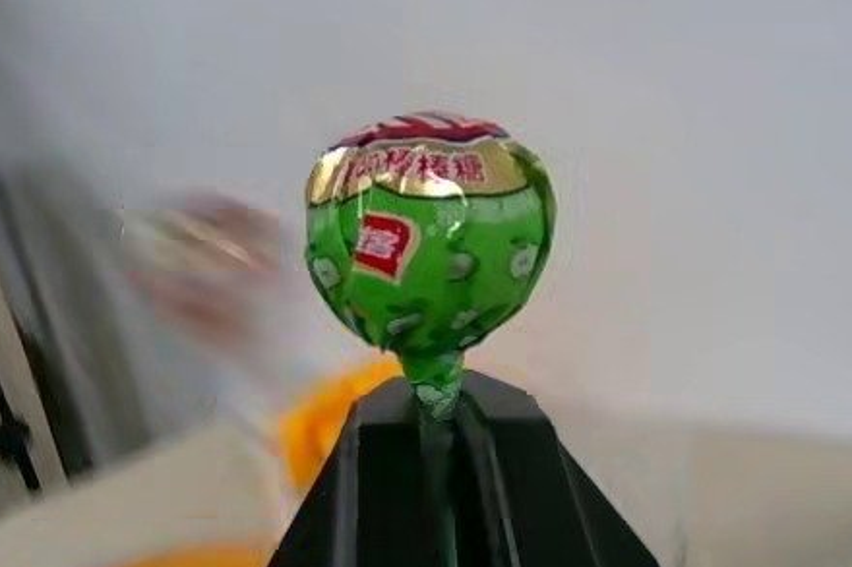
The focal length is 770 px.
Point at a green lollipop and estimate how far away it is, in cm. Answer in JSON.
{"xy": [428, 252], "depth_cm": 7.8}
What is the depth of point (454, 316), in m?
0.081
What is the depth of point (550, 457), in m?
0.074
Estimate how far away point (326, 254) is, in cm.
8.4
